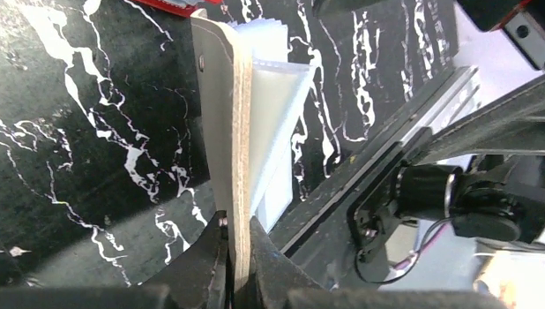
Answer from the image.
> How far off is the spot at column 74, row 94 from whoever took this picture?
18.5 centimeters
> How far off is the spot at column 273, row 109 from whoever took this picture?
10.6 centimeters
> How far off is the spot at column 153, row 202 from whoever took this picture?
21.9 centimeters
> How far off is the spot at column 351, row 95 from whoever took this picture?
37.4 centimeters
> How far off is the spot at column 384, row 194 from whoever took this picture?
41.9 centimeters
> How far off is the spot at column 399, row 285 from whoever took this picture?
47.1 centimeters
